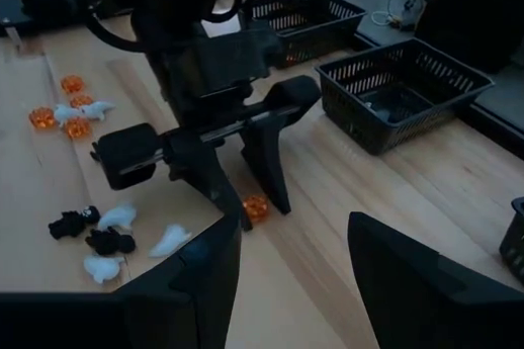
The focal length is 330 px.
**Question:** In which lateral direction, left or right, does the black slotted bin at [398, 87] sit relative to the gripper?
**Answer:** Hmm, right.

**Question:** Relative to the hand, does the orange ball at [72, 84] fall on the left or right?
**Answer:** My answer: left.

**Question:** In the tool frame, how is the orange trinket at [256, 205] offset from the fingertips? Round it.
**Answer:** You'd move 1 in to the left, 3 in down and 6 in forward.

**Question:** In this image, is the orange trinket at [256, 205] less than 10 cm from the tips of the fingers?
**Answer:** nope

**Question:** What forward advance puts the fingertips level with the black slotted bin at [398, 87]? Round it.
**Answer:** Roughly 13 in.

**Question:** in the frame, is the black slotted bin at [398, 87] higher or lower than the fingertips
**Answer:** The black slotted bin at [398, 87] is higher in the frame.

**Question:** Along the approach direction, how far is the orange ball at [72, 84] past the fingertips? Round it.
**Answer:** About 11 in.

